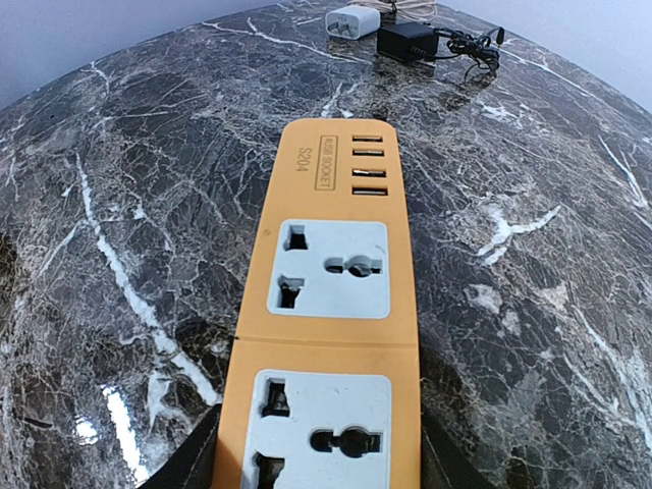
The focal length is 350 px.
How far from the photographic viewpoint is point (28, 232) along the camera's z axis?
16.2cm

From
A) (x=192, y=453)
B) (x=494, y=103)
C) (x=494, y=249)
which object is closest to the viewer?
(x=192, y=453)

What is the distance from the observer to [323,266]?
102 mm

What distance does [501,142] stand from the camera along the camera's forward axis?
0.635 feet

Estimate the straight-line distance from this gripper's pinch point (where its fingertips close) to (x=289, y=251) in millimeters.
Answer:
52

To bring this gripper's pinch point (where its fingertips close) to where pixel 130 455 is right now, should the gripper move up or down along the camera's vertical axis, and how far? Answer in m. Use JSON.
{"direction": "down", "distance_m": 0.020}

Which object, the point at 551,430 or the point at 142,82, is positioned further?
the point at 142,82

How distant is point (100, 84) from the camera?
29.3 centimetres

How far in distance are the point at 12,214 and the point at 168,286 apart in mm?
153

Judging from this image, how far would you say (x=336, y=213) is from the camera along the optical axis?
11.4 centimetres

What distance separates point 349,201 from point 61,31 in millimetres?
500

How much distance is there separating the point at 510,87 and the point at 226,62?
25.5 cm

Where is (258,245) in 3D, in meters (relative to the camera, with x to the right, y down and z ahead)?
(-0.018, 0.000, 0.107)

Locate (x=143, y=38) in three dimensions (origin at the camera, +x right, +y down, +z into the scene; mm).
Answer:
(-245, -293, 392)

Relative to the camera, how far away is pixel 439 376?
110 mm

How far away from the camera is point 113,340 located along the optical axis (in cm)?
12.1

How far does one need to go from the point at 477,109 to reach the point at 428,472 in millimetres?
231

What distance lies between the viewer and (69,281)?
0.139 m

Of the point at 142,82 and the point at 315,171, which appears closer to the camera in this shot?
the point at 315,171

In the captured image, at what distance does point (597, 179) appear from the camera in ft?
0.566

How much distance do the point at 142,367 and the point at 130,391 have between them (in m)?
0.011

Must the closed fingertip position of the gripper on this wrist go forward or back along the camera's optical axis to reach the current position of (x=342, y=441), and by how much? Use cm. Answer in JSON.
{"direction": "back", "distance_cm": 1.9}

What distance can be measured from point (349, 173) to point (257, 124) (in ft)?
0.358

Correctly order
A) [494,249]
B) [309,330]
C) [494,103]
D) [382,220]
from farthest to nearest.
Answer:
[494,103]
[494,249]
[382,220]
[309,330]

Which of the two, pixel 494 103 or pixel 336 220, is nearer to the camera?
pixel 336 220

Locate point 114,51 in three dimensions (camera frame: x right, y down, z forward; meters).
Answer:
(-0.285, -0.274, 0.384)

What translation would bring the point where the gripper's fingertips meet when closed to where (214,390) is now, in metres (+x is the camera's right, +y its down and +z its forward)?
(-0.035, -0.002, 0.016)
